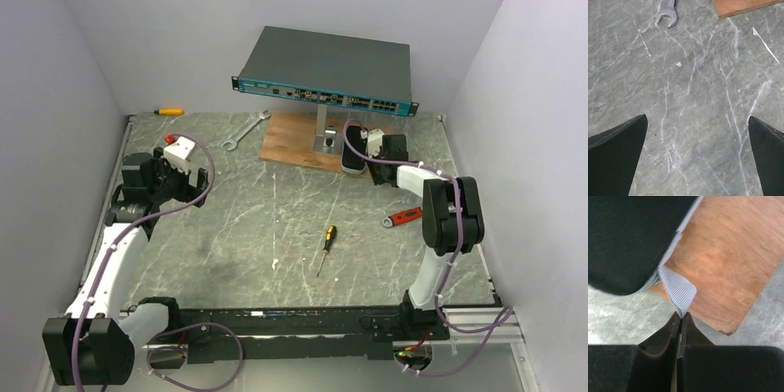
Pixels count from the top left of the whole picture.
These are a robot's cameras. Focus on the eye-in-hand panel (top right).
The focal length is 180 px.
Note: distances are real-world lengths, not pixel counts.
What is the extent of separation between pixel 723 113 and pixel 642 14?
0.971ft

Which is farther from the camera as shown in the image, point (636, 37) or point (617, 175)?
point (636, 37)

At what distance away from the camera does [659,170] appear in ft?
1.084

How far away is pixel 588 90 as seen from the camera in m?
0.395

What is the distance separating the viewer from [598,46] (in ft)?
1.374

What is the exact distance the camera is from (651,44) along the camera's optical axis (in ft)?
1.307

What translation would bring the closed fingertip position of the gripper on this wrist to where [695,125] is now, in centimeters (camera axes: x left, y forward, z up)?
(-0.9, 19.0, -3.4)

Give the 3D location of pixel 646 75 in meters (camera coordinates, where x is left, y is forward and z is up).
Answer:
(0.081, 0.382, 0.047)

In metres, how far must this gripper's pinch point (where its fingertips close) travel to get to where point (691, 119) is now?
0.195

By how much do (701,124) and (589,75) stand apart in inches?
10.45

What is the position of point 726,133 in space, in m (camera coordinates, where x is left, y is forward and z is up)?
(-0.076, 0.326, -0.066)

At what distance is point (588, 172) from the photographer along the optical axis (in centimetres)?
7.9

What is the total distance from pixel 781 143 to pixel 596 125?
0.368 metres

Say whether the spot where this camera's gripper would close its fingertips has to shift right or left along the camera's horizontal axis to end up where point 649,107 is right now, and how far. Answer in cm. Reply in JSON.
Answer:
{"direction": "left", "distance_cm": 8.1}

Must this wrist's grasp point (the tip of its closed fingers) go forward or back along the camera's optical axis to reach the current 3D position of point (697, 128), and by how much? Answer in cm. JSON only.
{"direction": "forward", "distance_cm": 18.8}

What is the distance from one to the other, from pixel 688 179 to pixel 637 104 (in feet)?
0.579

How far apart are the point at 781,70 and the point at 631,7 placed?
1.211 ft

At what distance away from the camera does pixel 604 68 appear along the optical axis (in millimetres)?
402

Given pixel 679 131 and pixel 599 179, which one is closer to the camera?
pixel 599 179

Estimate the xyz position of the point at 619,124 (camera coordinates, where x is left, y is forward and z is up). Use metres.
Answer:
(0.132, 0.365, -0.052)

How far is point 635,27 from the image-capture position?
41.6 centimetres

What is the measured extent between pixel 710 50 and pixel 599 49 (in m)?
0.250

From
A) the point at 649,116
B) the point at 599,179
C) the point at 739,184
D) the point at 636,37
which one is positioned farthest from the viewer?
the point at 636,37

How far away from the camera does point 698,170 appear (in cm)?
31.9

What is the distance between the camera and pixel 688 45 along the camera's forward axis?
0.383m

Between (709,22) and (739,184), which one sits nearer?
(739,184)

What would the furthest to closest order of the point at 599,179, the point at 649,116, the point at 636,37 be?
the point at 636,37, the point at 649,116, the point at 599,179
